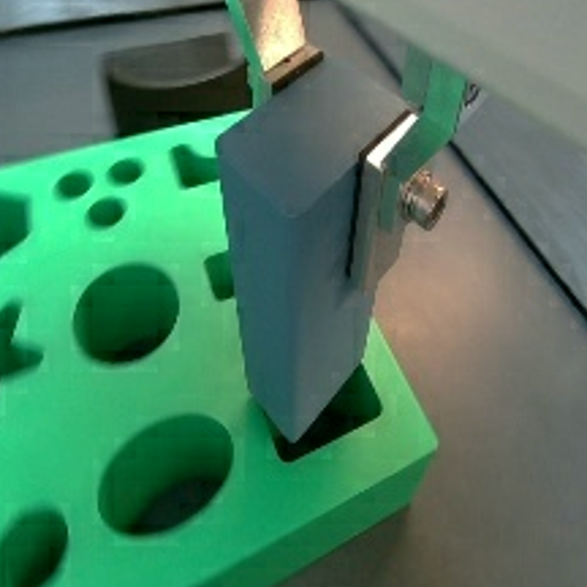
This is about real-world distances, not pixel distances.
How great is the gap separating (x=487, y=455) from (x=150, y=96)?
292mm

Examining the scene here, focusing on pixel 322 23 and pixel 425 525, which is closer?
pixel 425 525

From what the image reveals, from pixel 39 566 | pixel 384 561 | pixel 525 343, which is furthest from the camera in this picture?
pixel 525 343

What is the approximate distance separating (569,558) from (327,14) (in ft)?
1.624

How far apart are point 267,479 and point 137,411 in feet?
0.208

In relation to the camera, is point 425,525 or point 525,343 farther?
point 525,343

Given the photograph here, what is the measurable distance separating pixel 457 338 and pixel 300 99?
20.2 cm

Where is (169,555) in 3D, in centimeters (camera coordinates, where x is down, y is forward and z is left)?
(7.5, 16.0, 4.7)

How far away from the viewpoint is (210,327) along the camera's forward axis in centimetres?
21.7

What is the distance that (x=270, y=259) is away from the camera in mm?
120

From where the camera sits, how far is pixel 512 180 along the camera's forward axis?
1.157 feet

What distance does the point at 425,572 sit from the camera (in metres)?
0.207

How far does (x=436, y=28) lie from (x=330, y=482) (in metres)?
0.143

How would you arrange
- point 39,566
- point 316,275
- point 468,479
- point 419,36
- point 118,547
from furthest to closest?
1. point 468,479
2. point 39,566
3. point 118,547
4. point 316,275
5. point 419,36

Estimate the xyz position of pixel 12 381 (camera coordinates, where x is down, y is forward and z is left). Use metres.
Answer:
(0.030, 0.195, 0.129)

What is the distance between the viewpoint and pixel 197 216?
0.260 m

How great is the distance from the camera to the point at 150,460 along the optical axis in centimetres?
20.0

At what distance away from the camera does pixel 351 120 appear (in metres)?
0.121

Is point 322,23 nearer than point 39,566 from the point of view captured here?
No

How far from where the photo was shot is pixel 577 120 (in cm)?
6.0

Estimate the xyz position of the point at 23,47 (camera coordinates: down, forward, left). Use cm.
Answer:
(-19.5, 45.8, 28.6)

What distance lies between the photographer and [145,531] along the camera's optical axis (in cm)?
21.0

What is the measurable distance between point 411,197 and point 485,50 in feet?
0.156
